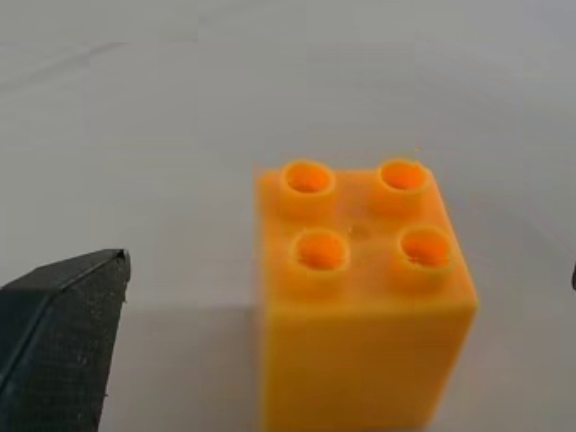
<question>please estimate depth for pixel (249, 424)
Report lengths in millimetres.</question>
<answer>About 120 mm</answer>
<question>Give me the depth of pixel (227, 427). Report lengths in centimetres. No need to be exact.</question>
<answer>About 12 cm</answer>
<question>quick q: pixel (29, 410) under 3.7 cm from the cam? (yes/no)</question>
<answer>No</answer>
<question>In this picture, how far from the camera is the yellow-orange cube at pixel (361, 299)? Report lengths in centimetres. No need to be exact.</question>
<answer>About 10 cm</answer>
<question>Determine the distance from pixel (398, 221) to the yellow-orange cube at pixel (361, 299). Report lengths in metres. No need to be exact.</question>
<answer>About 0.02 m</answer>
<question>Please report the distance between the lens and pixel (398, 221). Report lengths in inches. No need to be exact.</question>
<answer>About 5 in</answer>
